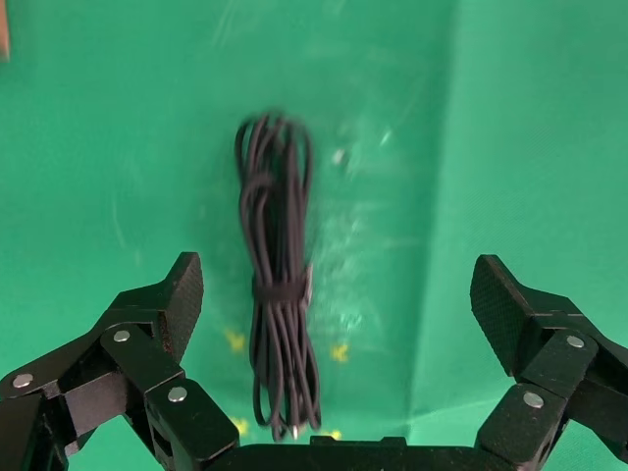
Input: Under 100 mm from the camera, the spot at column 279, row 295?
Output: no
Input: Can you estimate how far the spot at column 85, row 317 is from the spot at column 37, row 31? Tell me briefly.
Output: About 158 mm, straight-line.
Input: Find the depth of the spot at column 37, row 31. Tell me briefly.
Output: 219 mm.
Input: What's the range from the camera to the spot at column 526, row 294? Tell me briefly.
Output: Roughly 127 mm from the viewpoint.
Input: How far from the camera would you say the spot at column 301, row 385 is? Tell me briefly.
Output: Roughly 245 mm.
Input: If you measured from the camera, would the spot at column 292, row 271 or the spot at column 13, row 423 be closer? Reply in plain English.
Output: The spot at column 13, row 423, by the look of it.
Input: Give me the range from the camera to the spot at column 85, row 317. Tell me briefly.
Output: 255 mm from the camera.
